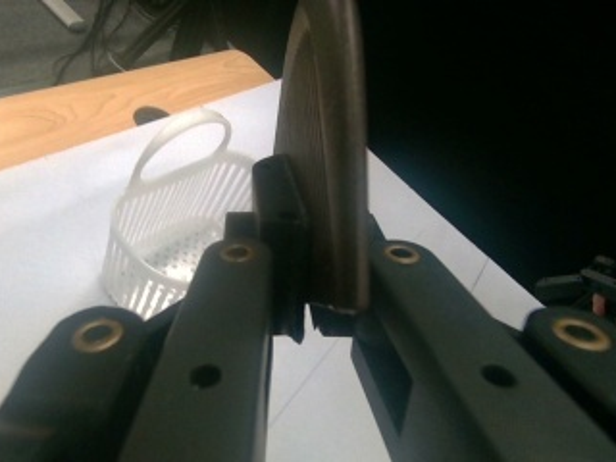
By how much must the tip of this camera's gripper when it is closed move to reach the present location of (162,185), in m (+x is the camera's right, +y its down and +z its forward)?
(-0.098, -0.028, 0.181)

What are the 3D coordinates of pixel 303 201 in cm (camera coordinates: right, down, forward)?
(-0.1, -0.7, 9.3)

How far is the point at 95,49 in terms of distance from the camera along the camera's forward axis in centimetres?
137.7

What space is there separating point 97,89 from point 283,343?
35.0 cm

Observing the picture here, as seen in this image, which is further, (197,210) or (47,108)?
(47,108)

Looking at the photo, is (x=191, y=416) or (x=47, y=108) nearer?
(x=191, y=416)

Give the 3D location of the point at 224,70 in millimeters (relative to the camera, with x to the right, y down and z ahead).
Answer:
(-122, -234, 598)

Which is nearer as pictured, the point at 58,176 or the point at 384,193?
the point at 58,176

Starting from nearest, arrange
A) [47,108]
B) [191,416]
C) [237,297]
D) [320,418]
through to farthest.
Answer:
[191,416]
[237,297]
[320,418]
[47,108]

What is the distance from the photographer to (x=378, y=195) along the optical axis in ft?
1.859

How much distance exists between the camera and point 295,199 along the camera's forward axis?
0.096 m

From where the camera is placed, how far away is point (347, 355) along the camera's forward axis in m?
0.391

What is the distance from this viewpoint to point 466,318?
0.219 feet

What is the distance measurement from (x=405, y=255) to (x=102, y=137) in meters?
0.419

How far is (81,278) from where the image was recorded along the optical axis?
0.306m

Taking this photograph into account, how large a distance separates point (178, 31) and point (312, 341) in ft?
4.442

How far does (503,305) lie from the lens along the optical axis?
55.9cm

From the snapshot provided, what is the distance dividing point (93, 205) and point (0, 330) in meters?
0.127

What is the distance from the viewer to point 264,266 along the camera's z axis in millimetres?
78

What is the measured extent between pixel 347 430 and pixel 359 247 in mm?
316

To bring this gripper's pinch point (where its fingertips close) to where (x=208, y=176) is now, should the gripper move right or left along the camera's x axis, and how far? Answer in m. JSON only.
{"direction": "left", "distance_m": 0.076}

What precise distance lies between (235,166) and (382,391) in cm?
28.8

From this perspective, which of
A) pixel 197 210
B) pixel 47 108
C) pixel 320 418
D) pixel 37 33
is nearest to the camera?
pixel 320 418

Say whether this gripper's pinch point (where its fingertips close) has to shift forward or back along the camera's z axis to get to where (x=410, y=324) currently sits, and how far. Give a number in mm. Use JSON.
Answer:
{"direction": "back", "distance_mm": 42}

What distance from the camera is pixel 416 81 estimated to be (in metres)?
0.963

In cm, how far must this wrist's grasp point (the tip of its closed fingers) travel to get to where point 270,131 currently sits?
44.0

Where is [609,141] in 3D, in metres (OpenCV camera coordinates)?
(0.579, -0.173, 0.862)
